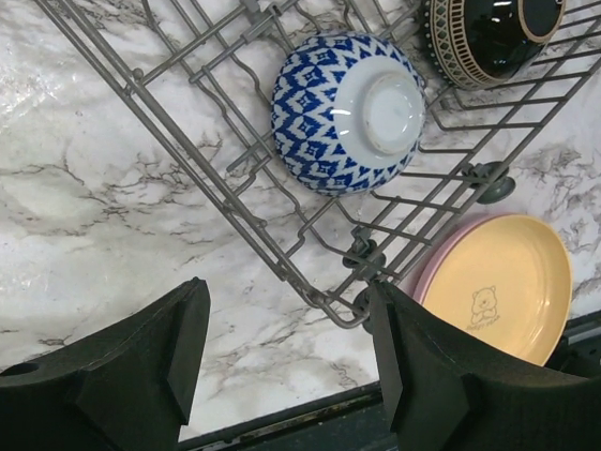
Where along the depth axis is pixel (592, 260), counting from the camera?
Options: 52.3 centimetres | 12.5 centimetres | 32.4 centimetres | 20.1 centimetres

52.3 centimetres

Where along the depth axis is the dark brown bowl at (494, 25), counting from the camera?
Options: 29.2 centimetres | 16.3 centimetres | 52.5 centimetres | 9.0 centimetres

29.2 centimetres

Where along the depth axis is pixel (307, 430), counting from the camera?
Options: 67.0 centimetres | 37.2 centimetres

37.2 centimetres

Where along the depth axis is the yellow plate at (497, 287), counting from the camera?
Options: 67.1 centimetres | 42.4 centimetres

42.4 centimetres

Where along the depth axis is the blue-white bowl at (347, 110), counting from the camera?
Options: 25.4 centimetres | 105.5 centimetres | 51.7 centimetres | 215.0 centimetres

25.4 centimetres

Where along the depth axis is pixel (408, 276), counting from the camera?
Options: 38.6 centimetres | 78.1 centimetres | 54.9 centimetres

38.6 centimetres

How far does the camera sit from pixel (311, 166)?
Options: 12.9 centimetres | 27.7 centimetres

27.7 centimetres

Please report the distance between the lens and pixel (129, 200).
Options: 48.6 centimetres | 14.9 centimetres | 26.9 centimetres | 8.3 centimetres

26.9 centimetres

